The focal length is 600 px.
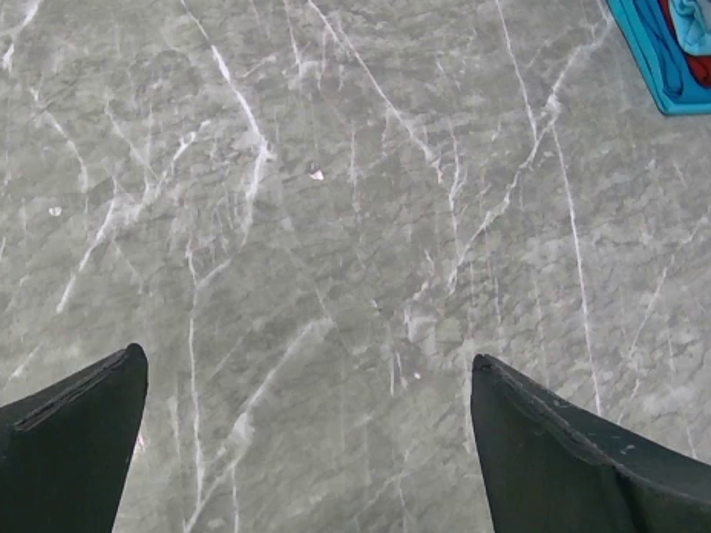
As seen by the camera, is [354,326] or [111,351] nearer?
[111,351]

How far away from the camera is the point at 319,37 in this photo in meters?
0.484

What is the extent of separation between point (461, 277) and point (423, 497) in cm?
15.6

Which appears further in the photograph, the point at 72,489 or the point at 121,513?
the point at 121,513

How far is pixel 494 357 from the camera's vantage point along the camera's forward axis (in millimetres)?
417

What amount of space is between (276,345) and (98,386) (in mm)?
265

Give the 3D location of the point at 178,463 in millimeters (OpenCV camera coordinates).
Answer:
(-103, 114, 338)

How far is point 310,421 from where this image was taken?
1.212ft

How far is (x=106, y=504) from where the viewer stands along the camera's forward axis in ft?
0.401

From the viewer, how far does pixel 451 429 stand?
0.395 meters

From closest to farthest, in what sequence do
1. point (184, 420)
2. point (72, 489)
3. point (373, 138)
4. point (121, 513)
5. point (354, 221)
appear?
point (72, 489)
point (121, 513)
point (184, 420)
point (354, 221)
point (373, 138)

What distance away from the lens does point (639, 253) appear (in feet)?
1.636

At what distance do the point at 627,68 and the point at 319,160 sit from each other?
1.084ft

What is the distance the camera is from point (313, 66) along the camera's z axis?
0.472 m

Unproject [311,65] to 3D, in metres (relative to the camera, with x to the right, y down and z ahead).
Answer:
(-0.034, -0.156, 0.472)

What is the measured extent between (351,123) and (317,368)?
19.2 cm

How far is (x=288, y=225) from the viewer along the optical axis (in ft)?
1.362

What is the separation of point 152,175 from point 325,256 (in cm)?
12.9

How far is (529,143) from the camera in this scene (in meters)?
0.507

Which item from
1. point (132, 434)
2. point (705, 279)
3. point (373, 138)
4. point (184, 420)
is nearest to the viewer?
point (132, 434)

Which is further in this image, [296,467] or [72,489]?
[296,467]

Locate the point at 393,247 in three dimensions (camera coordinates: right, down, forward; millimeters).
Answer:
(26, -13, 433)

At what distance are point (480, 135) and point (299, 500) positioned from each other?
1.032ft
